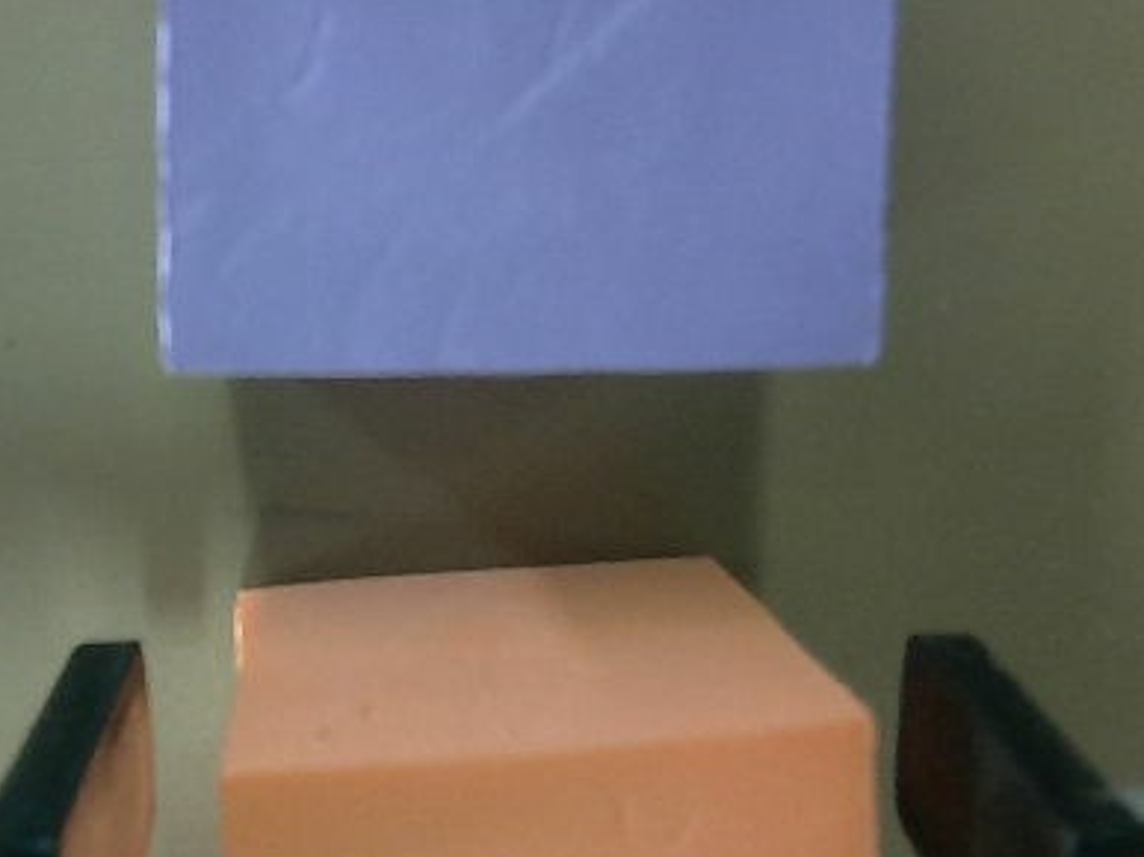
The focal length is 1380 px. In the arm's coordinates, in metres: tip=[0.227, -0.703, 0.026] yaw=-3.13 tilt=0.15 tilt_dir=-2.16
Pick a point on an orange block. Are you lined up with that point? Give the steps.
Orange block: pixel (551, 811)
Going straight down, the gripper lands at: (525, 681)
Gap right in the picture ≈ -0.003 m
Gap up in the picture ≈ 0.001 m
Picture right, in the arm's axes = (cos(yaw), sin(yaw)) = (cos(-3.13), sin(-3.13)) = (-1.000, -0.012)
Picture up, in the arm's axes = (-sin(yaw), cos(yaw)) = (0.012, -1.000)
Move = gap right · picture right + gap up · picture up = -0.003 · (-1.000, -0.012) + 0.001 · (0.012, -1.000) = (0.003, -0.001) m
New position = tip + move = (0.227, -0.703) + (0.003, -0.001) = (0.230, -0.704) m
Length of the move = √(0.003² + (-0.001)²) = 0.003 m
Lined up (within 0.02 m)? 0.003 < 0.02, so yes
